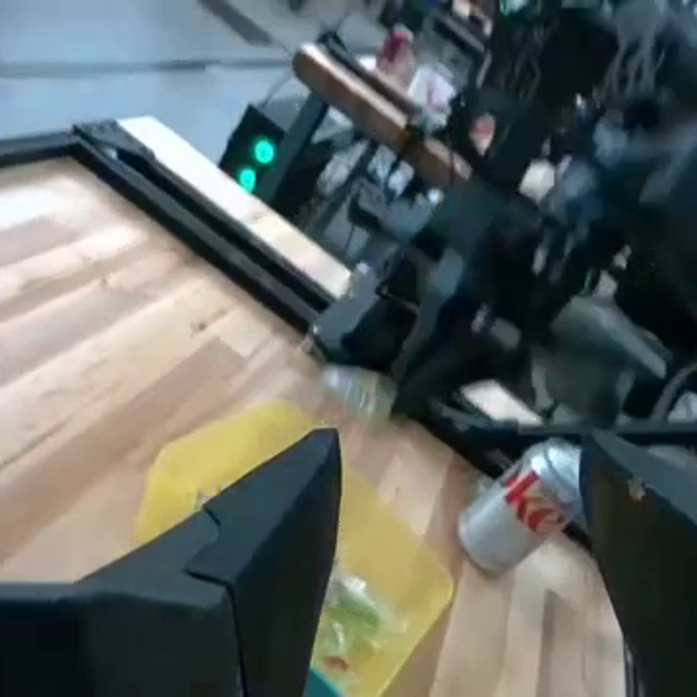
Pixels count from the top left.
[request] Suppose a fan blew on the yellow bin at (215, 454) from the side that faces away from the centre of the picture. Which way would it get pushed, left or right?
[reply] Right.
[request] One statement says the yellow bin at (215, 454) is right of the image centre; another says it is left. Which should be rejected, the first or the second?
[reply] The first.
